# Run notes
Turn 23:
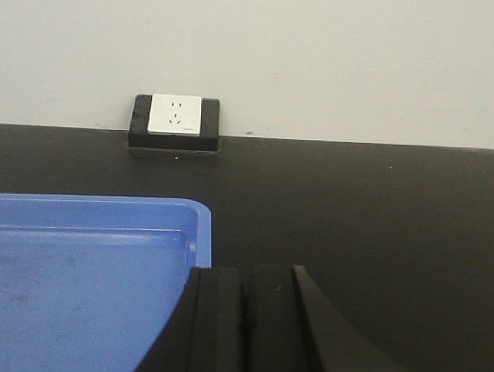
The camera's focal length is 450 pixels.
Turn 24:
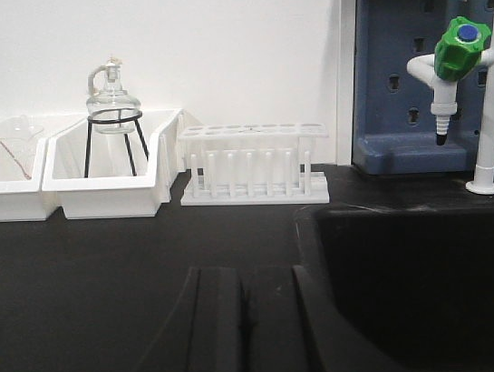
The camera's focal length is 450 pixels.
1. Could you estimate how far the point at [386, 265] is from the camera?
25.9 in
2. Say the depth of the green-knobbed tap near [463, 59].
16.7 in
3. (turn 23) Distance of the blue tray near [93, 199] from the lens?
18.8 in
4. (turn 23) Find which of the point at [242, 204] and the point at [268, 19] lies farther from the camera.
the point at [268, 19]
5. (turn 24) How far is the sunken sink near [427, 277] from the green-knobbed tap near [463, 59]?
14.2 in
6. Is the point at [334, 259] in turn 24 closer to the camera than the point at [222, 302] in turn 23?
no
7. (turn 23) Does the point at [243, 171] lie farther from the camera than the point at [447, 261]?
yes
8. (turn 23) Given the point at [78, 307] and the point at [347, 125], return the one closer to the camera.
the point at [78, 307]
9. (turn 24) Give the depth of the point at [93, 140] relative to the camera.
28.5 in
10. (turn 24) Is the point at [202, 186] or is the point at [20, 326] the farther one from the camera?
the point at [202, 186]
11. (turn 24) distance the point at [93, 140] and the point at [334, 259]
16.5 in
